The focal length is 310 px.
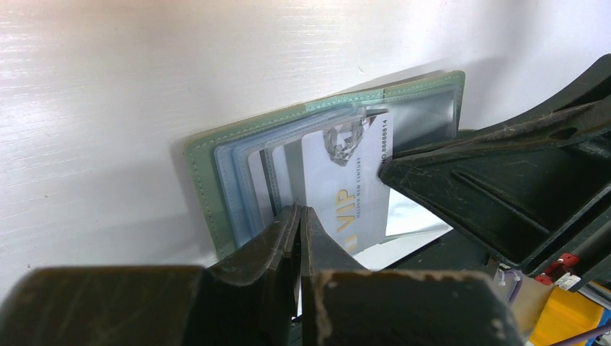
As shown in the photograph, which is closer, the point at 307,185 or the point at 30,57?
the point at 30,57

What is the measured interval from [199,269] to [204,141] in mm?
98

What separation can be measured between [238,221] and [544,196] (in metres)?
0.140

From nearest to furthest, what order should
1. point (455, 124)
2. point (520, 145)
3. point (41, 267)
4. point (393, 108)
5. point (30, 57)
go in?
point (30, 57), point (41, 267), point (520, 145), point (393, 108), point (455, 124)

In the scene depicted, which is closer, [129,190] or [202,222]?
[129,190]

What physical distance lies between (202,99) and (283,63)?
37mm

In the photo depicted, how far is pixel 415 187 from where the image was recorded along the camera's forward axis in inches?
6.39

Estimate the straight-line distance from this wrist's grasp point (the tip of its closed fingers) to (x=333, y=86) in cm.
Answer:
6.2

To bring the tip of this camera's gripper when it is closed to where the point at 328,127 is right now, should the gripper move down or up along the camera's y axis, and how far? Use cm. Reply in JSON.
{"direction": "up", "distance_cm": 4.0}

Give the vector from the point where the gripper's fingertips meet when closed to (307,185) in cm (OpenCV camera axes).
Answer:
(0.3, -1.2, 0.6)

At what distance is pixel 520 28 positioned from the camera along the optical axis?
8.50 inches

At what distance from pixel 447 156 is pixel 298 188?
7.4 centimetres

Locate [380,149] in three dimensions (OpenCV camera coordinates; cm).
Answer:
(3.9, -1.5, 17.2)

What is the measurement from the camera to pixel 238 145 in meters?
0.131

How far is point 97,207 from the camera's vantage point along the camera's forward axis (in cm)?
11.4

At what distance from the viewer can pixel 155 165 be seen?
120mm

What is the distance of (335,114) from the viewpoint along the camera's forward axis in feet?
0.500

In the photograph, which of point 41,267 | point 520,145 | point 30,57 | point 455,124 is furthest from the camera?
point 455,124

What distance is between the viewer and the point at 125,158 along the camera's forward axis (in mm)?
113

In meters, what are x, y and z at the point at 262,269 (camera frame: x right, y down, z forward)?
(-0.011, 0.022, 0.074)

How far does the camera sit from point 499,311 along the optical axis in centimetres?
3.1

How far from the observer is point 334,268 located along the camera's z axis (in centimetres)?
7.6

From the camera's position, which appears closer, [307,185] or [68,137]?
[68,137]

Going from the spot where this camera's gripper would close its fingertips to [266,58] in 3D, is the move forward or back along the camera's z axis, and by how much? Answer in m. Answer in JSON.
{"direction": "back", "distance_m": 0.023}

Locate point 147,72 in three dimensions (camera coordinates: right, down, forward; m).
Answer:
(-0.055, -0.036, 0.106)

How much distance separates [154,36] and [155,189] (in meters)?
0.056

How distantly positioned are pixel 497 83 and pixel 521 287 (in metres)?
0.431
